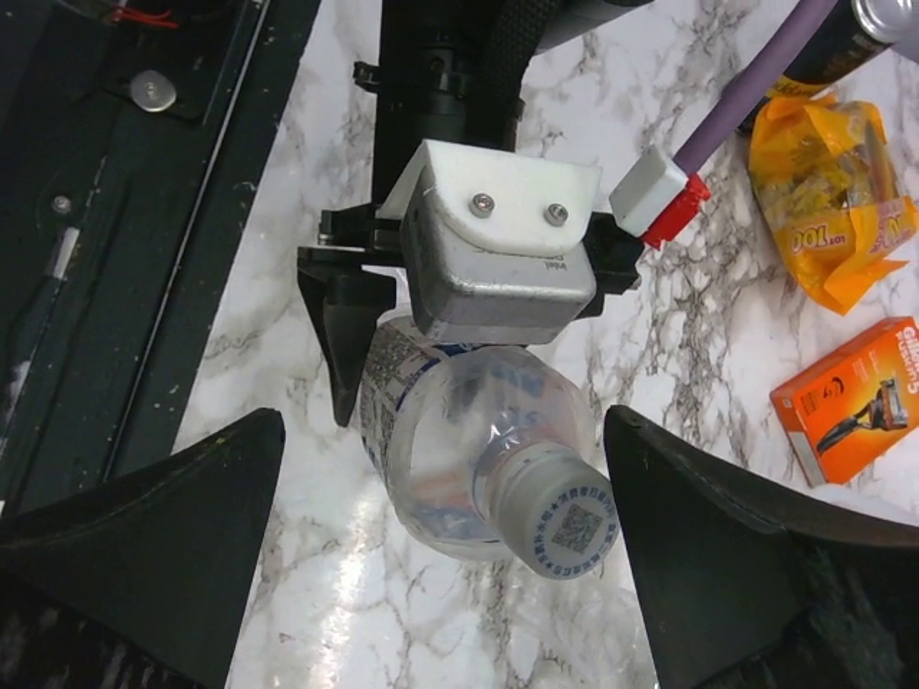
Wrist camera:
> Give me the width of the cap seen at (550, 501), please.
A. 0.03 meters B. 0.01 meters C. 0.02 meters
A. 0.03 meters
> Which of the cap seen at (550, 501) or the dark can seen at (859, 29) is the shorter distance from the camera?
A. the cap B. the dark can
A. the cap
